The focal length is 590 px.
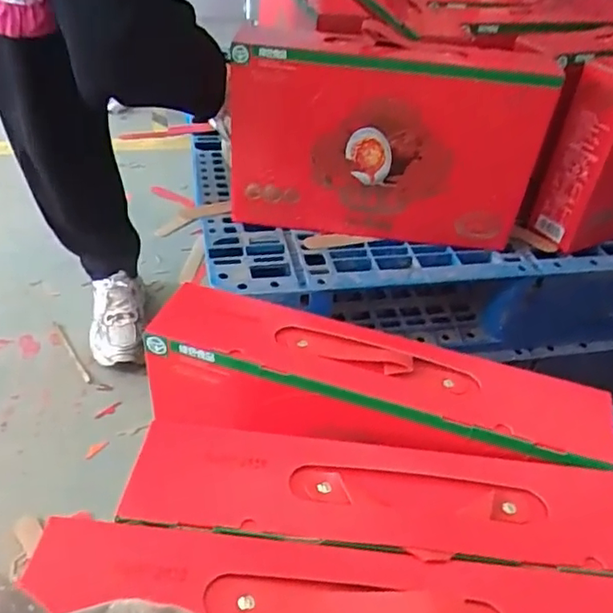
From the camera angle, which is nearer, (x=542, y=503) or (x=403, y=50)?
(x=542, y=503)

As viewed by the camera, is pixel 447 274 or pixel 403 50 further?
pixel 447 274

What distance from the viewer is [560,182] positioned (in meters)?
0.857

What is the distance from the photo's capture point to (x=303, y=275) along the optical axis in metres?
0.825

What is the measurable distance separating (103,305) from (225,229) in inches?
13.86

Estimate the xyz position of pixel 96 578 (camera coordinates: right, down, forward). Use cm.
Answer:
(-13.1, 17.0, 37.0)

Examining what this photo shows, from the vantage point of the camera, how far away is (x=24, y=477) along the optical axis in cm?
90.3

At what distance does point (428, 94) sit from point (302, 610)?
2.009 feet

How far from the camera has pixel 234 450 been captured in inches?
17.84

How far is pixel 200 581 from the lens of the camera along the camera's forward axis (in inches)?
14.93

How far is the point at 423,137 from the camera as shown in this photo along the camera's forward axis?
2.570 ft

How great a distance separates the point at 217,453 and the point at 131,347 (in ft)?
2.175

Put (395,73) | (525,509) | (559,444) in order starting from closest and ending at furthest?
(525,509) → (559,444) → (395,73)

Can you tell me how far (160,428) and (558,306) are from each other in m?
0.666

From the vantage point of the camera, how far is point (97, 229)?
1.155 meters

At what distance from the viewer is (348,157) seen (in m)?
0.814

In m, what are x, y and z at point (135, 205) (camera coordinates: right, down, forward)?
(-0.466, -0.278, 1.619)

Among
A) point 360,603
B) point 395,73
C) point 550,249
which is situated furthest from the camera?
point 550,249

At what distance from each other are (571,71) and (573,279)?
28.9 cm

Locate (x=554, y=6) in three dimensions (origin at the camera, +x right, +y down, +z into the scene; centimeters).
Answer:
(44.0, -53.3, 104.9)

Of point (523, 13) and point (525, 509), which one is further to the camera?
point (523, 13)

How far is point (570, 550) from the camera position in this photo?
0.412 m

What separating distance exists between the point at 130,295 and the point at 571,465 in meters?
0.834
